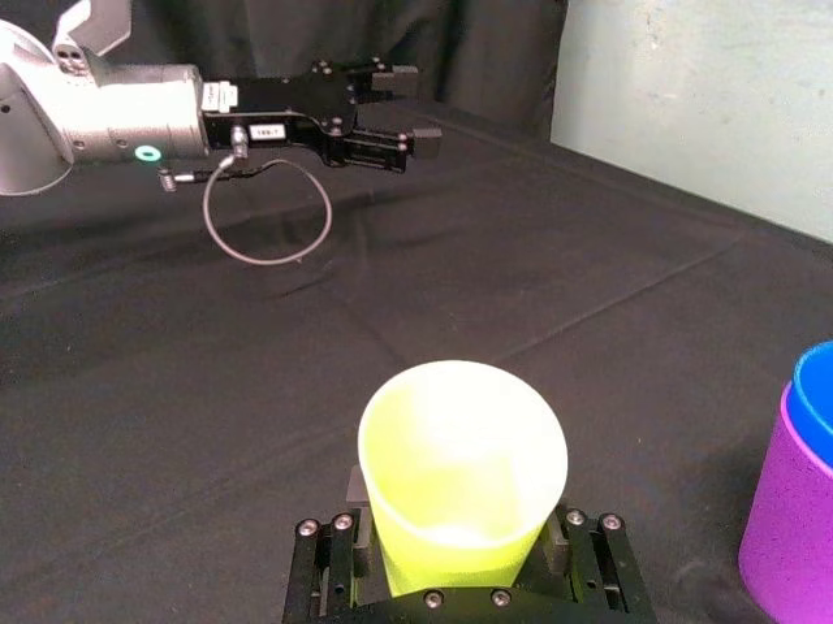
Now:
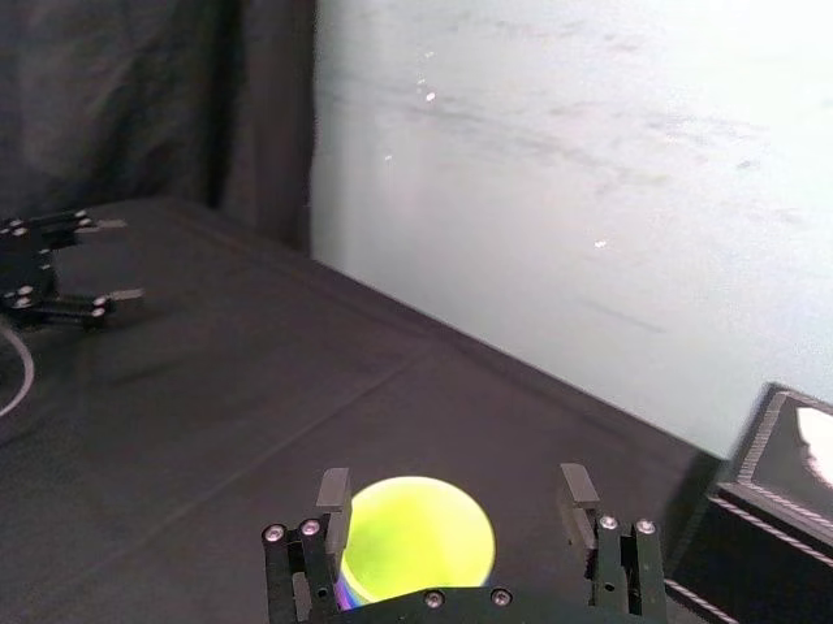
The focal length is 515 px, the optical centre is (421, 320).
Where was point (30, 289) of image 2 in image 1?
[341, 120]
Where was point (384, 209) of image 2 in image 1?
[638, 112]
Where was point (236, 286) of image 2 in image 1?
[495, 172]
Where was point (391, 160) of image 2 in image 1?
[656, 49]
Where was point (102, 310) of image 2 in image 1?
[404, 145]
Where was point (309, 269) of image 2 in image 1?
[570, 159]
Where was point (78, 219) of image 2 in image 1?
[375, 63]
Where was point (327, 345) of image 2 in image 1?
[610, 228]
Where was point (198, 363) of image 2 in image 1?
[470, 235]
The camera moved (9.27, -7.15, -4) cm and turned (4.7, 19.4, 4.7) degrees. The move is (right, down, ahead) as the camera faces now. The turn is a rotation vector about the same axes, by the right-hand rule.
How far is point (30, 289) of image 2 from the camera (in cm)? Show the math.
In image 1: (341, 120)
Lens distortion: small
With the camera's turn undone = (341, 120) rotated by (-4.7, -19.4, -4.7) degrees = (133, 161)
Shift in y = 161 - 289 = -128 px
Pixels from centre = 161 - 320 = -159 px
Depth = (focal length * move down - pixels from centre * move ahead) / shift = (515 * (-7.15) - (-159) * (-4)) / (-128) = (-3682.25 - 636) / (-128) = -4318.25 / (-128) = 33.7 cm
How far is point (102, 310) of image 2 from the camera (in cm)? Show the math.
In image 1: (404, 145)
Lens distortion: small
With the camera's turn undone = (404, 145) rotated by (-4.7, -19.4, -4.7) degrees = (209, 189)
Shift in y = 189 - 310 = -121 px
Pixels from centre = 189 - 320 = -131 px
Depth = (focal length * move down - pixels from centre * move ahead) / shift = (515 * (-7.15) - (-131) * (-4)) / (-121) = (-3682.25 - 524) / (-121) = -4206.25 / (-121) = 34.8 cm
